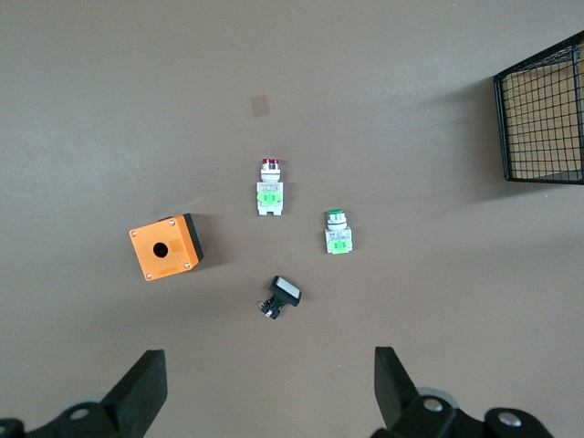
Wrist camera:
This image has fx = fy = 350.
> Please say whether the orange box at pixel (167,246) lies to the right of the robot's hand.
No
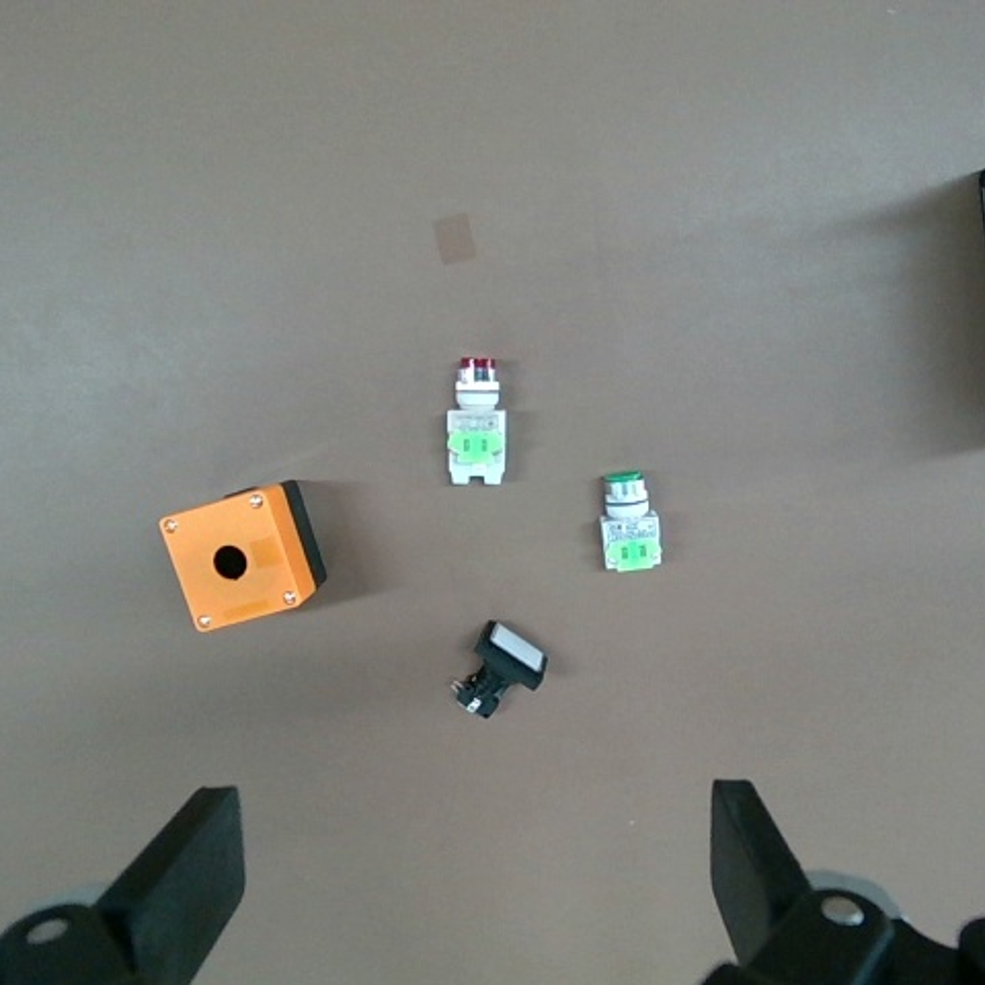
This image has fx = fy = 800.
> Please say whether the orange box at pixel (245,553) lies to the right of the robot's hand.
No
